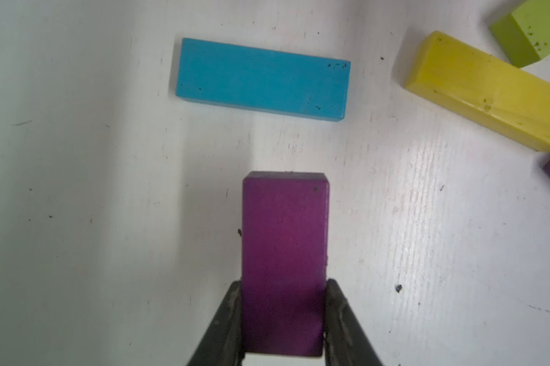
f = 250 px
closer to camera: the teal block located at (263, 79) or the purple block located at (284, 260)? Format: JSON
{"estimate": "purple block"}
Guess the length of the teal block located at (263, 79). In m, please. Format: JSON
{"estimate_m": 0.090}
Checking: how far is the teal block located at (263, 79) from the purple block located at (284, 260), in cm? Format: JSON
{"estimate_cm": 8.5}
